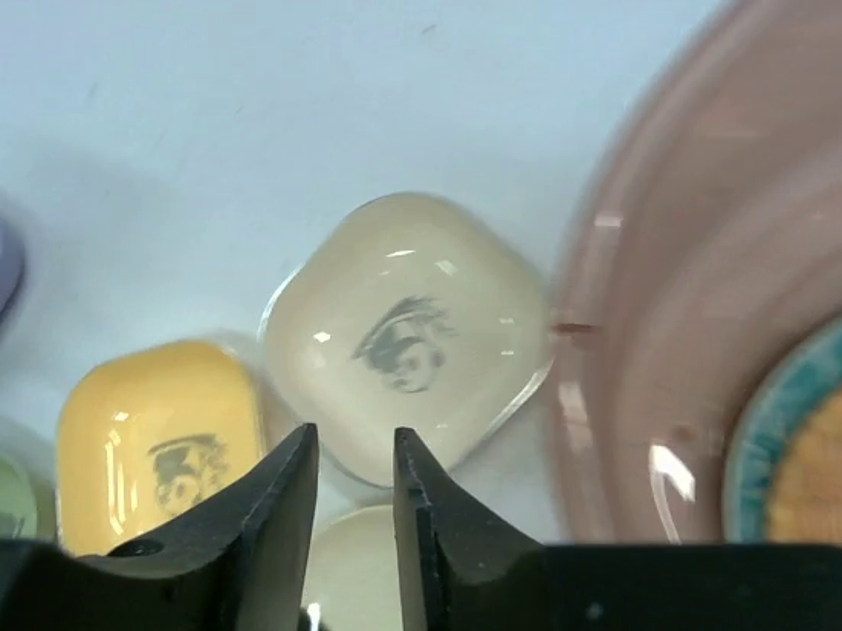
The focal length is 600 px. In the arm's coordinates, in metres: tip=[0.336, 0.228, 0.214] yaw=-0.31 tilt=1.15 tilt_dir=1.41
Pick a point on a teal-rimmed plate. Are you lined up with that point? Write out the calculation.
Teal-rimmed plate: pixel (829, 358)
Spot straight below the gripper: (479, 486)
Offset right in the picture ~ 0.159 m
Offset up in the picture ~ 0.051 m
Picture right, in the arm's axes = (cos(yaw), sin(yaw)) = (cos(-0.31), sin(-0.31)) = (0.952, -0.305)
Picture up, in the arm's axes = (-sin(yaw), cos(yaw)) = (0.305, 0.952)
Move = offset right * picture right + offset up * picture up = 0.159 * (0.952, -0.305) + 0.051 * (0.305, 0.952) = (0.167, 0.000) m
Target = tip + move = (0.336, 0.228) + (0.167, 0.000) = (0.503, 0.228) m
Length of the move = sqrt(0.167**2 + 0.000**2) = 0.167 m
Lined up (within 0.02 m)? 0.167 >= 0.02, so no
